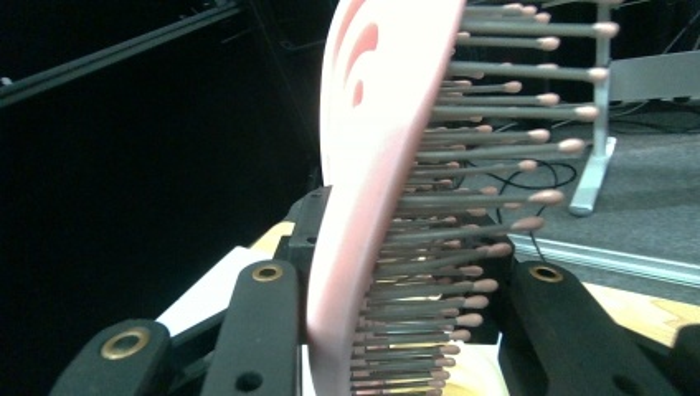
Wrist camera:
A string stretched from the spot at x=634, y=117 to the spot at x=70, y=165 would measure 84.7 inches.
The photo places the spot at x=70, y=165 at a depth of 36.2 inches.
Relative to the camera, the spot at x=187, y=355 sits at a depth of 2.5 inches.
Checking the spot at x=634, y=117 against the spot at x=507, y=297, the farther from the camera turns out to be the spot at x=634, y=117.
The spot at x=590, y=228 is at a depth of 47.7 inches.
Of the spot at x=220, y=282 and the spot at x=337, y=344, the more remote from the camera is the spot at x=220, y=282.
